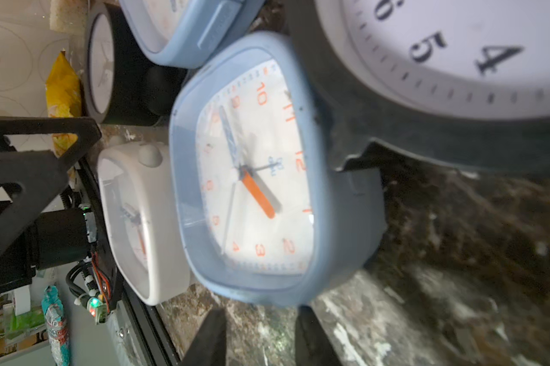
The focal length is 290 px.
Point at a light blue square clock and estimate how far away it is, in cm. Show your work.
Position in the image: (281, 222)
Edges: (190, 81), (330, 286)
Apparent size = sqrt((330 - 190)**2 + (286 - 81)**2) = 248 px
Physical size ~ 9.5 cm
Distance from the camera = focal length * physical size / apparent size = 290 * 9.5 / 248 = 11.1 cm
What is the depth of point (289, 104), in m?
0.10
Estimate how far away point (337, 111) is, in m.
0.07
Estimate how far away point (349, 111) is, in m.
0.07
